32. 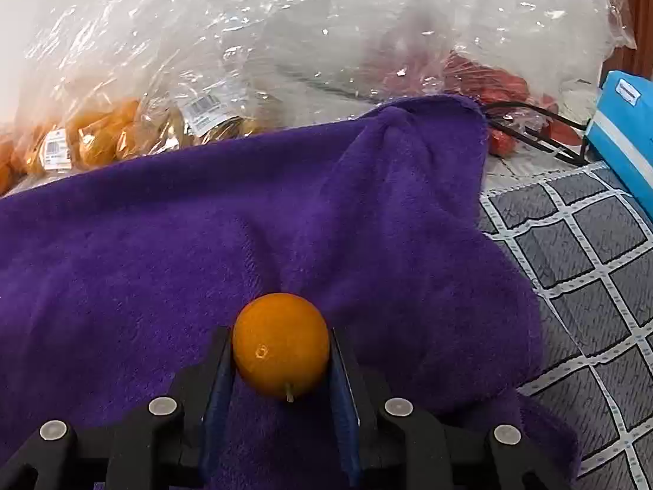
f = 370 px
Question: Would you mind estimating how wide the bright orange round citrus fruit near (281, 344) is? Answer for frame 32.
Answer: About 28mm.

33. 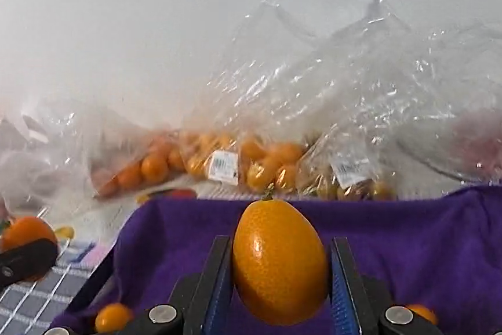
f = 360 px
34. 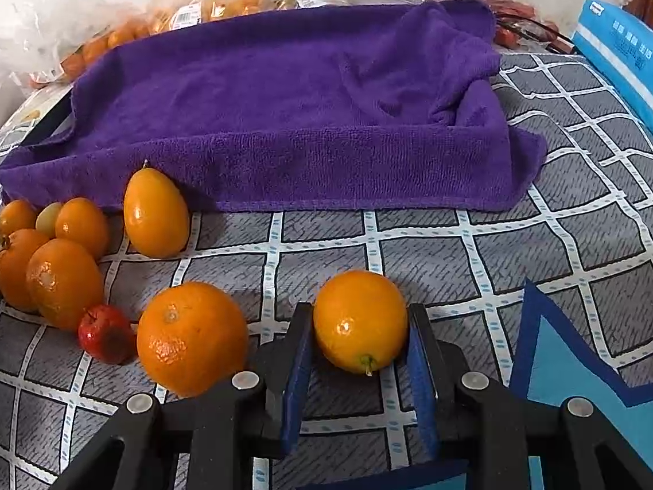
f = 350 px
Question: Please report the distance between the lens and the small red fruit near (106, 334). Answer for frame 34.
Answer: It's 105mm away.

